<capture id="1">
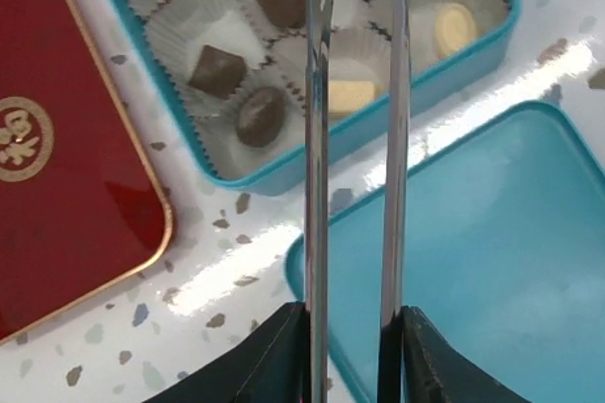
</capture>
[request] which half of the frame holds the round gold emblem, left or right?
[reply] Left
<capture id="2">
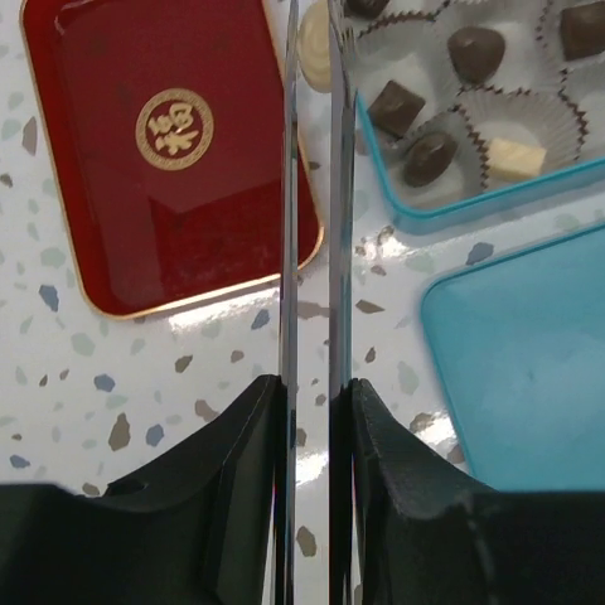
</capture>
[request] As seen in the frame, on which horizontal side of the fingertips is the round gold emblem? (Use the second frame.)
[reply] Left
